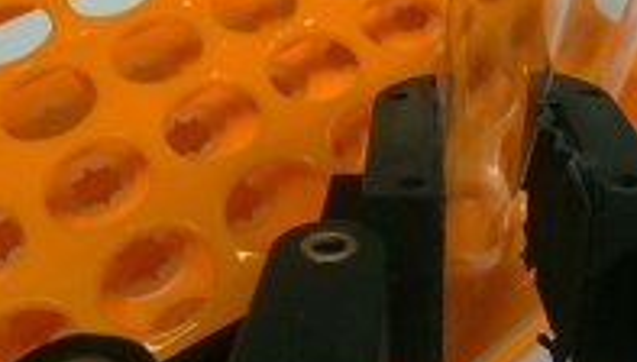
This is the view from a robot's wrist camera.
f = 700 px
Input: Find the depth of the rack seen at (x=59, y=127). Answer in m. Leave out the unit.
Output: 0.148
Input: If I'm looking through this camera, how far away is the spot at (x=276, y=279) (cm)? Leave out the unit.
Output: 6.9
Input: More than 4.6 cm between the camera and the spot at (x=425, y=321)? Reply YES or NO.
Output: YES
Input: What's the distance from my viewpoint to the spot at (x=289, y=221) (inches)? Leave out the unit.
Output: 5.1
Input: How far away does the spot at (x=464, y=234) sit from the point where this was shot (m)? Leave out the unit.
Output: 0.093
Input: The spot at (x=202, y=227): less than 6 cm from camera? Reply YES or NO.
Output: NO
